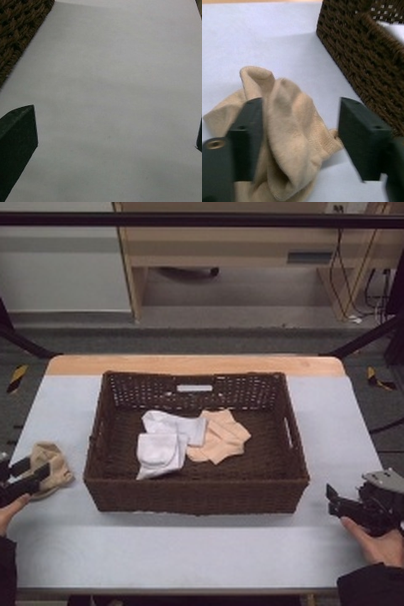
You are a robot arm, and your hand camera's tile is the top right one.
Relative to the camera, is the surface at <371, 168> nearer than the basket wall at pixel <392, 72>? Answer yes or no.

Yes.

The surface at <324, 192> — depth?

0.152 meters.

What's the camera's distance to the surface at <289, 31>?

0.296 meters.

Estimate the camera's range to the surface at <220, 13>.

0.301 meters.

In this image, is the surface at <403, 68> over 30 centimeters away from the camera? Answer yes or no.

No.

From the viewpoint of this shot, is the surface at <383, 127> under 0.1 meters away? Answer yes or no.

Yes.

